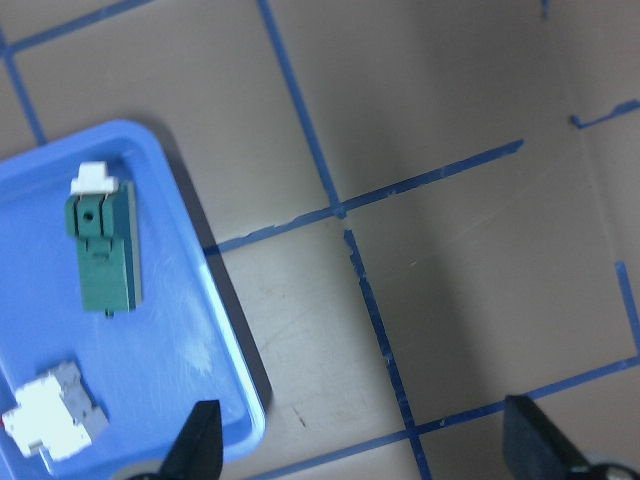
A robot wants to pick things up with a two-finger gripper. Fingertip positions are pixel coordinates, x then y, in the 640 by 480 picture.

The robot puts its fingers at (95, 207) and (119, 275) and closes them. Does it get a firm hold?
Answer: No

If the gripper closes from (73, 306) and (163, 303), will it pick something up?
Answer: No

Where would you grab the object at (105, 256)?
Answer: [[72, 242], [143, 241]]

